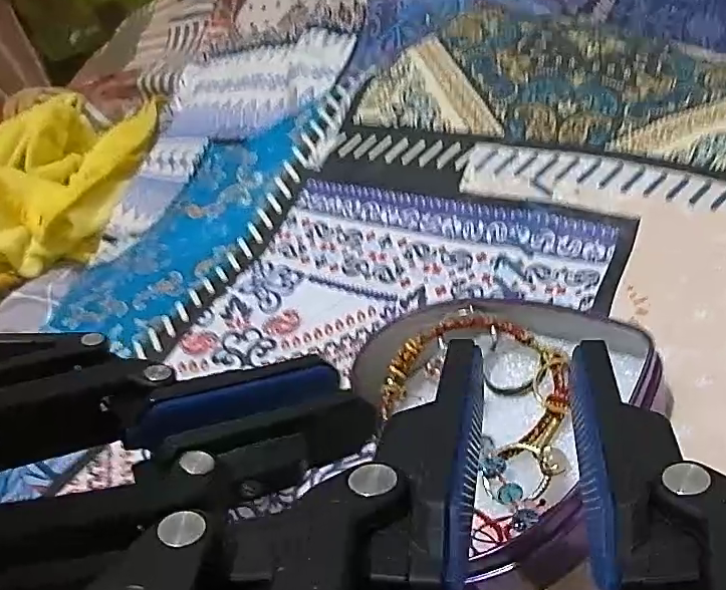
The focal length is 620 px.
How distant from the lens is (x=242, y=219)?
0.33 m

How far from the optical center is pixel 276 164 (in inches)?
13.19

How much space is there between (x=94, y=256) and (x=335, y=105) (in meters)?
0.34

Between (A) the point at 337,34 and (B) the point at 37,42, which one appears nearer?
(A) the point at 337,34

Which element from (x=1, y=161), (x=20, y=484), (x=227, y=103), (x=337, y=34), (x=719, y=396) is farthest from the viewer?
(x=1, y=161)

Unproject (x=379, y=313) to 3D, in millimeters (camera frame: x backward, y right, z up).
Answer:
(-266, 7, -8)

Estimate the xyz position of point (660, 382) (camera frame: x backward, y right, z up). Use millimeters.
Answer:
(-170, 87, -28)

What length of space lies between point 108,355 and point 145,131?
0.57 metres

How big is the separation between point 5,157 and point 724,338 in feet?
2.38

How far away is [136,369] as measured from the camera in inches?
6.05

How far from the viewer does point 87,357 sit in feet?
0.53

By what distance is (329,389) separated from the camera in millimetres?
157

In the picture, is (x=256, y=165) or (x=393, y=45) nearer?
(x=256, y=165)

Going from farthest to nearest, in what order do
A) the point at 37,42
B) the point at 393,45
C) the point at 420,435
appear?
the point at 37,42 > the point at 393,45 > the point at 420,435

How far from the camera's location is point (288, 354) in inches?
10.51

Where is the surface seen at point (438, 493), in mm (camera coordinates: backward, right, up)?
(-81, 9, -27)

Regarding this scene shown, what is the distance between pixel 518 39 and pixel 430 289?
0.525 ft

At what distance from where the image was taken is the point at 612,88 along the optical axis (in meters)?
0.28

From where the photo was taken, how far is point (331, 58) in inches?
19.96

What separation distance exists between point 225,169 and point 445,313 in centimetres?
19.0

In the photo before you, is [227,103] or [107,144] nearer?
[227,103]

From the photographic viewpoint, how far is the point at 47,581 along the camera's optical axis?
0.306ft
